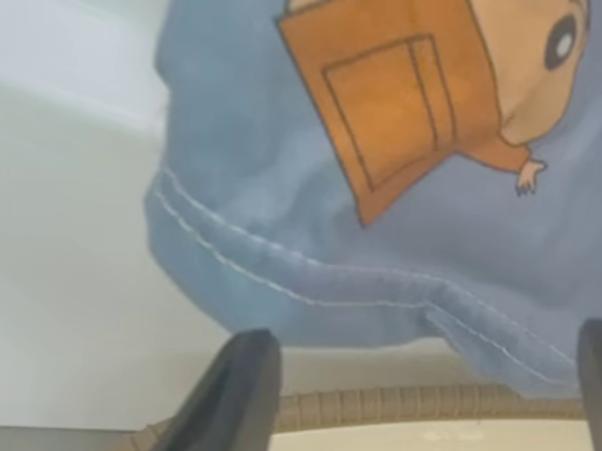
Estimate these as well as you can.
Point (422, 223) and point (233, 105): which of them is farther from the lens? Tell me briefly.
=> Point (422, 223).
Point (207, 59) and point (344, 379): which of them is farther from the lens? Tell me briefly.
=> Point (344, 379).
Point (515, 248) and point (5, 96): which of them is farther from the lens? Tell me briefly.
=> Point (5, 96).
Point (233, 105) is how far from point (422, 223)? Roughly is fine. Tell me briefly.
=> Looks like 4 centimeters.
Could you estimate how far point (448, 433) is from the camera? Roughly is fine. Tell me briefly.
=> Maybe 25 centimeters.
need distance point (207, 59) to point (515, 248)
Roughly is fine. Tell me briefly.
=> About 6 centimeters.
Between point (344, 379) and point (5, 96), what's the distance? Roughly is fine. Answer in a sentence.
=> My estimate is 13 centimeters.
